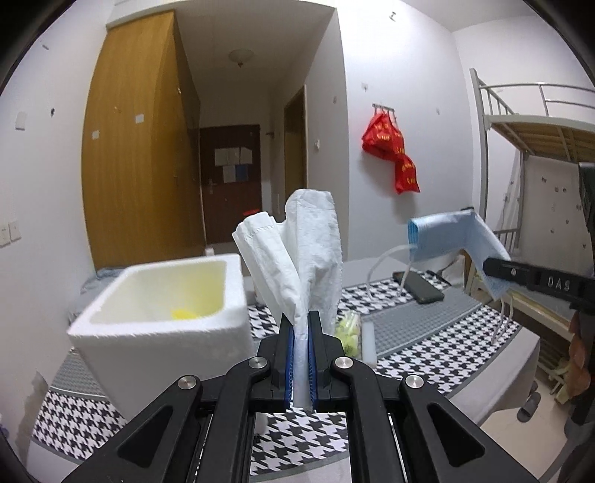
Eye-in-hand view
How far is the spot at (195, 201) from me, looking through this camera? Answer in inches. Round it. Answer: That's 116 inches.
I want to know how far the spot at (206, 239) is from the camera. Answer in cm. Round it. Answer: The spot at (206, 239) sits about 381 centimetres away.
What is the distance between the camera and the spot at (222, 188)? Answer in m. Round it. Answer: The camera is 3.64 metres from the spot at (222, 188).
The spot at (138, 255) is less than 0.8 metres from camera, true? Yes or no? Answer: no
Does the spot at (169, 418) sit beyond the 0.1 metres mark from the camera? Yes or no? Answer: no
